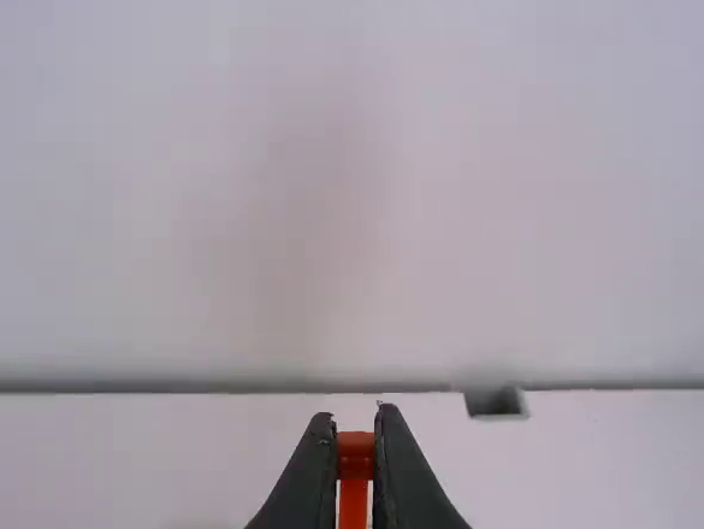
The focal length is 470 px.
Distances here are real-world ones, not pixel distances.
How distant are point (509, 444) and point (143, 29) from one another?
45.6 cm

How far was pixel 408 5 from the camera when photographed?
0.238 meters

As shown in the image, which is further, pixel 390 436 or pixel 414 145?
pixel 414 145

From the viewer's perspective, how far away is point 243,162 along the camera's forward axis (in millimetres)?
296

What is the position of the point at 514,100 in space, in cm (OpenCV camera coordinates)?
(9.8, -9.9, 28.1)

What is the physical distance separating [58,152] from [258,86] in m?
0.128

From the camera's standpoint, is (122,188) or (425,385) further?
(425,385)

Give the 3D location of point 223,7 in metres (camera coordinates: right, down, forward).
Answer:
(-0.064, -0.126, 0.230)

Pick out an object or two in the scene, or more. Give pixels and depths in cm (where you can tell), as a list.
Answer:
- tie (355, 481)
- bracket (491, 404): 51.5 cm

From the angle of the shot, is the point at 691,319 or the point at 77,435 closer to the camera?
the point at 77,435

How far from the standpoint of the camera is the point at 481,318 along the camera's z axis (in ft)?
1.430

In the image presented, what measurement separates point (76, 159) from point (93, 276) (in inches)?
4.29

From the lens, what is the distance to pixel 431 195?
328 mm

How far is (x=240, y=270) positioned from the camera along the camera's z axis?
1.203ft

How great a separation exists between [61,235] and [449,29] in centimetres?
28.5

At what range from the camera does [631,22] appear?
0.254 metres

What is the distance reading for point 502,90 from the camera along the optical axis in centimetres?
27.6

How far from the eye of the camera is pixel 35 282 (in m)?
0.358
